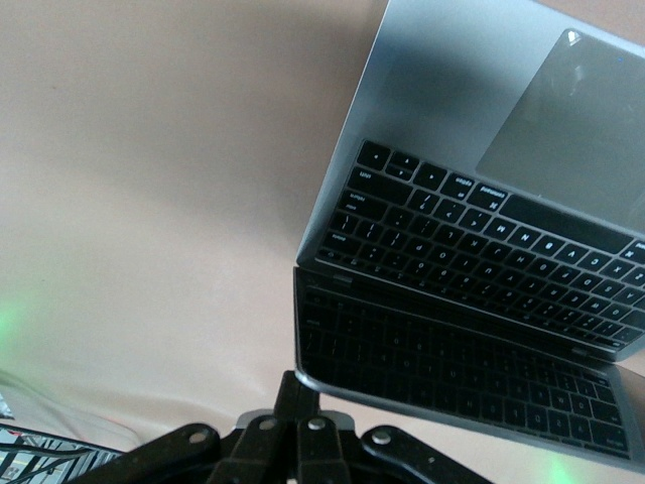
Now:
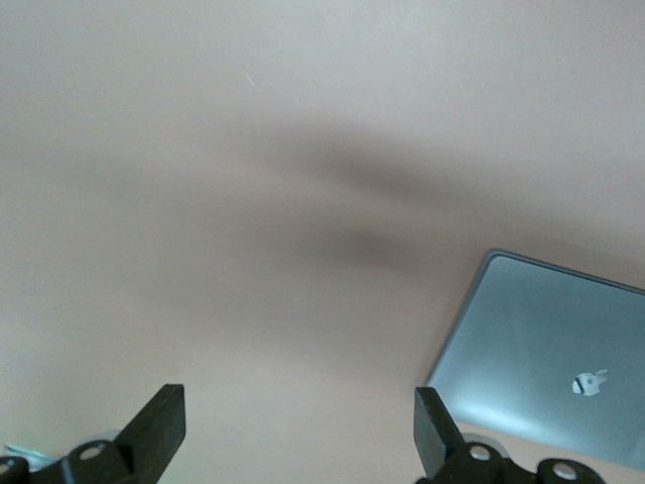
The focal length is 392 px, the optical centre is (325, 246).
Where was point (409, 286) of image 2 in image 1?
[256, 43]
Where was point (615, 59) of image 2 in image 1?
out of view
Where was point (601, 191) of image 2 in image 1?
out of view
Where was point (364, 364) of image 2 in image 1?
[206, 192]
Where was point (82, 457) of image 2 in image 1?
on the gripper
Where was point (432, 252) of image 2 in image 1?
out of view
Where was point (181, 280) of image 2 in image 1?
out of view
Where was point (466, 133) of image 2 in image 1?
out of view
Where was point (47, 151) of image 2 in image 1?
out of view
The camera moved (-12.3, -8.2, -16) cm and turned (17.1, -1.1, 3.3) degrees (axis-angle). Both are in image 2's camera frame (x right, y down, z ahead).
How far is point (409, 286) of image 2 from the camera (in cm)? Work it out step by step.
Same point in image 1: (256, 43)
Lens distortion: small
Without the rotation = (256, 43) rotated by (-17.1, 1.1, -3.3) degrees = (263, 179)
Parallax in x = 263 - 409 = -146 px
Pixels from centre = 263 - 325 = -62 px
Depth = (focal length * move right - pixels from centre * move ahead) / parallax = (392 * (-12.3) - (-62) * (-16)) / (-146) = (-4821.6 - 992) / (-146) = -5813.6 / (-146) = 39.8 cm
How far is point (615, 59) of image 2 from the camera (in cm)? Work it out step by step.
Same point in image 1: out of view, so can't triangulate
Depth by eye: about 30.1 cm
